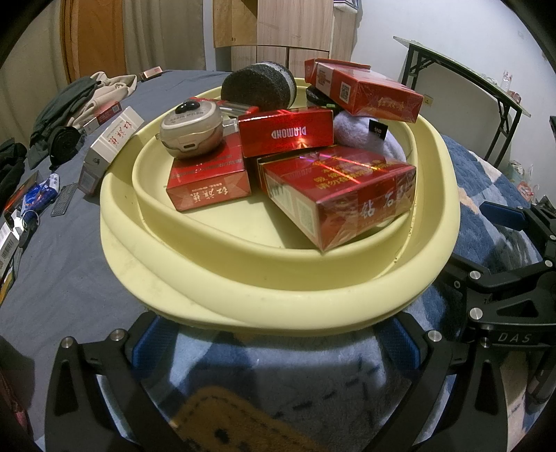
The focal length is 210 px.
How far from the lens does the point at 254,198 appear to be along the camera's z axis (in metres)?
0.129

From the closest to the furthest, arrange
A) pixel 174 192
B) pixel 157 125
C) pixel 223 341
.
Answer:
pixel 223 341, pixel 174 192, pixel 157 125

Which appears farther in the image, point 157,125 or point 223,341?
point 157,125

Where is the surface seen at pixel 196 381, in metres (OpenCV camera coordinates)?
(-0.034, 0.067, 0.070)

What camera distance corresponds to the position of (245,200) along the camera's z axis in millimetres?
129

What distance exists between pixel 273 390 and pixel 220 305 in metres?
0.046

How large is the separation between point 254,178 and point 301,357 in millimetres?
103

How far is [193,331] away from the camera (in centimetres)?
8.5

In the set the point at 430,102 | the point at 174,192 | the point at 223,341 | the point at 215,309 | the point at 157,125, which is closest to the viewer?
the point at 215,309

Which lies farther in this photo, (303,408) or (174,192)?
(174,192)

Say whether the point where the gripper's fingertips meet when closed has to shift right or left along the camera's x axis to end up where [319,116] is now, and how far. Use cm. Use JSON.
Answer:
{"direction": "right", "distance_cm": 2.2}

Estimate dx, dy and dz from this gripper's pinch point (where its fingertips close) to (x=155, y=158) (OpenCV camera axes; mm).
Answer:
(-96, -89, 15)

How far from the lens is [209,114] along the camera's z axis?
4.42 inches

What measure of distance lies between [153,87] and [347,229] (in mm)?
490

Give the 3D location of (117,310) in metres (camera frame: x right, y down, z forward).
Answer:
(-0.088, 0.047, 0.088)

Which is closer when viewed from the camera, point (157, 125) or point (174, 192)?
point (174, 192)

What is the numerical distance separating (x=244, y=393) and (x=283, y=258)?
0.060 metres

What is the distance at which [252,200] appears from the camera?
129 mm

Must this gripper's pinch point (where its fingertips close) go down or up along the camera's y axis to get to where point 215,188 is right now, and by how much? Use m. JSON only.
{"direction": "up", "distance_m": 0.056}

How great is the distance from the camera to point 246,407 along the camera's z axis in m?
0.064

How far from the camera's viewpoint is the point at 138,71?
2.789ft

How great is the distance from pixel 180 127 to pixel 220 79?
0.294m

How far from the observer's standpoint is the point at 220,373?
0.241ft

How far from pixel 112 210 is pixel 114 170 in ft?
0.169

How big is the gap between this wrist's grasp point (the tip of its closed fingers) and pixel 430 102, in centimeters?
182.9

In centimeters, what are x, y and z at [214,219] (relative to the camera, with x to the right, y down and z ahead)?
(-3.5, -0.3, 12.0)

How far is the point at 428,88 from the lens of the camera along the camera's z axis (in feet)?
3.475
